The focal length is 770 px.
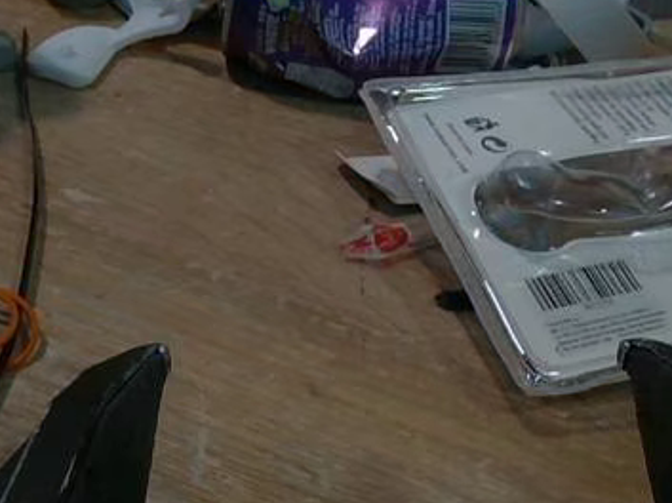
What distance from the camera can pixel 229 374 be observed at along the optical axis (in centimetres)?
16.6

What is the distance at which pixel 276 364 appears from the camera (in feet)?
0.562

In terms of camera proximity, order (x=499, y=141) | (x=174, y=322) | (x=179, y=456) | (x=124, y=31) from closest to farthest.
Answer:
(x=179, y=456) → (x=174, y=322) → (x=499, y=141) → (x=124, y=31)

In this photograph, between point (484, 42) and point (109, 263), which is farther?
point (484, 42)

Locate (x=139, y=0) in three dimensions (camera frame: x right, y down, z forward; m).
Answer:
(-0.076, -0.098, 0.301)

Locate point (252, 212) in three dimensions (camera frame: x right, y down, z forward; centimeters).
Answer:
(-2.4, -1.1, 22.6)

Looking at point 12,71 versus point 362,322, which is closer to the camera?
point 362,322

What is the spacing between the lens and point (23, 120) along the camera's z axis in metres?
0.247

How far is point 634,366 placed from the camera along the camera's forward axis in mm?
106

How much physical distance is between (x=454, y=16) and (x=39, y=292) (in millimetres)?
166

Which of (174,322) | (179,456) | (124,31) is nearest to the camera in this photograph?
(179,456)

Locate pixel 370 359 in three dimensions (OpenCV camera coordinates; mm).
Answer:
(8, 25, 178)

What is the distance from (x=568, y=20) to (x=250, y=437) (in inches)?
8.12

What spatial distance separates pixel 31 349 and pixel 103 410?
0.084 m

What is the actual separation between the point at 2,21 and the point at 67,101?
0.227 feet

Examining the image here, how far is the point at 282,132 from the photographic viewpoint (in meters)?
0.280

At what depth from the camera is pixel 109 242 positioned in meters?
0.200

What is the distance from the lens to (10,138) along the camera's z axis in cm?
23.6

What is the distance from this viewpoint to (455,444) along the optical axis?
160 mm

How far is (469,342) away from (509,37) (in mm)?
131

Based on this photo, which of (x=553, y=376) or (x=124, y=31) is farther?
(x=124, y=31)

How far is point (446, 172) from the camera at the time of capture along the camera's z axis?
216 mm

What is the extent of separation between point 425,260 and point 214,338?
0.230ft
